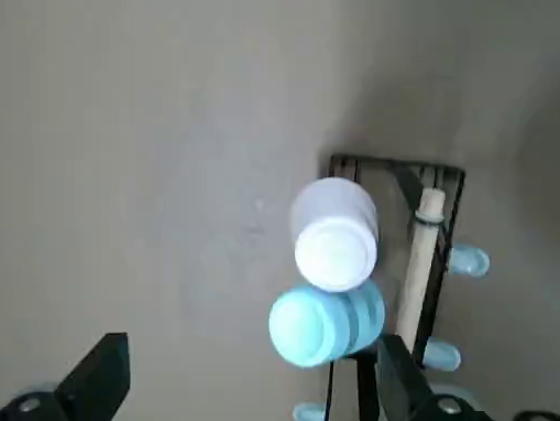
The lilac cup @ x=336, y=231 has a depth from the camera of 11.1 inches.
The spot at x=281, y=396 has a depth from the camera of 20.6 inches.
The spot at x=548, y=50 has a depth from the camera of 15.1 inches.
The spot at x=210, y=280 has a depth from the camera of 19.5 inches.
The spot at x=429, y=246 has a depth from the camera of 10.5 inches.
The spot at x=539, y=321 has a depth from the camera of 17.9 inches.
